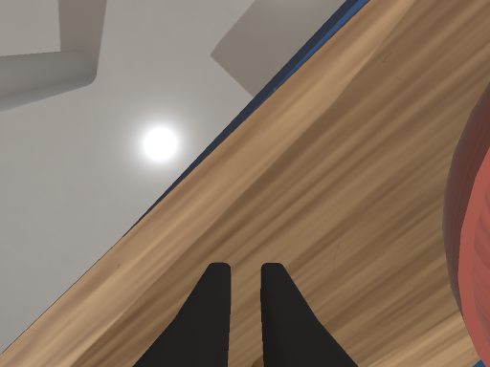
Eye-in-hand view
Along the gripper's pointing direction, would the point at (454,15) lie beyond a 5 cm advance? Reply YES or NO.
NO
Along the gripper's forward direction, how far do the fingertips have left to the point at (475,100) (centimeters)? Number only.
2.9
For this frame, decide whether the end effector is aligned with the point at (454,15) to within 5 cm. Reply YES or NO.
NO
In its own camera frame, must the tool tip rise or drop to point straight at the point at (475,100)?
up
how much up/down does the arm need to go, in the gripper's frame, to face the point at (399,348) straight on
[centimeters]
5.1 down
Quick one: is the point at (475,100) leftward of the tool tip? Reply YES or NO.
NO
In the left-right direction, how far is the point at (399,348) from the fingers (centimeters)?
6.3 right
